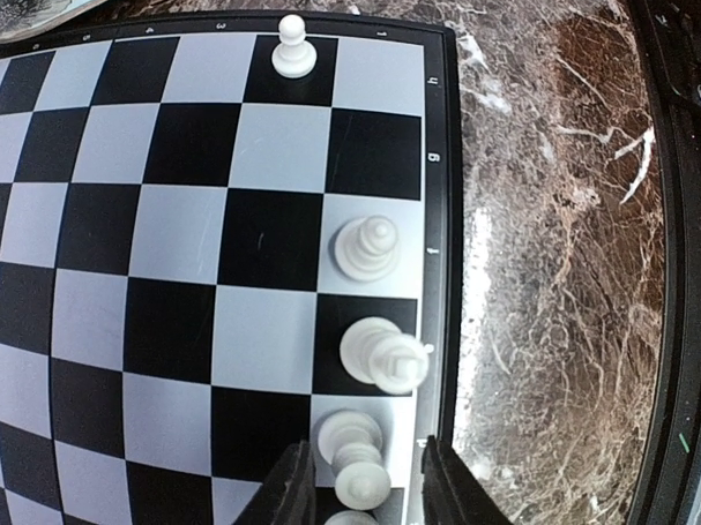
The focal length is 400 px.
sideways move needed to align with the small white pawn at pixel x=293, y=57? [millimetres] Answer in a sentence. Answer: Lining my fingers up with the small white pawn at pixel x=293, y=57 takes a sideways move of 26 millimetres left.
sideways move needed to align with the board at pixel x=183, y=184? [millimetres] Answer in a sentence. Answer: Lining my fingers up with the board at pixel x=183, y=184 takes a sideways move of 61 millimetres left.
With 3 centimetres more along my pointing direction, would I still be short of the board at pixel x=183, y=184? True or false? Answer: True
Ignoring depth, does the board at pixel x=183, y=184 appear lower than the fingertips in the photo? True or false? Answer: False.
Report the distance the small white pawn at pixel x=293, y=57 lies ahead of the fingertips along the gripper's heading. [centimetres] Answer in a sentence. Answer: The forward offset of the small white pawn at pixel x=293, y=57 from the gripper's fingertips along the gripper's axis is 7.8 centimetres.
